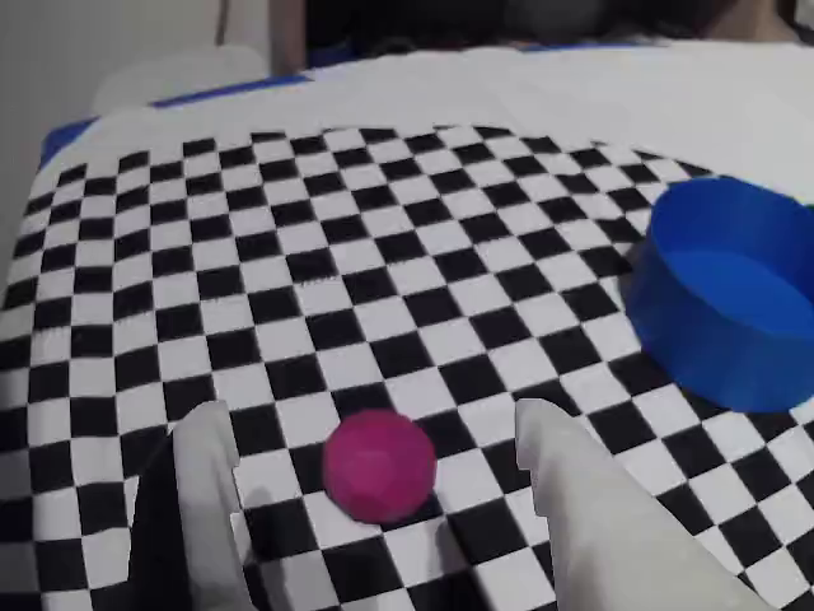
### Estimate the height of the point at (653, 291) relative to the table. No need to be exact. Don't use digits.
three centimetres

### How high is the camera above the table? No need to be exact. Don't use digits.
nineteen centimetres

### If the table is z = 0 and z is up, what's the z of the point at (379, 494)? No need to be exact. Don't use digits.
two centimetres

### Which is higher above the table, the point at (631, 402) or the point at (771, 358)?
the point at (771, 358)

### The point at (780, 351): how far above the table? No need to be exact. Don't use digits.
four centimetres

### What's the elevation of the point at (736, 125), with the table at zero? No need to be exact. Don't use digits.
zero centimetres

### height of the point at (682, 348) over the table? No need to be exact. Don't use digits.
two centimetres

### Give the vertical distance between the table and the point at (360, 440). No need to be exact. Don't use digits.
three centimetres

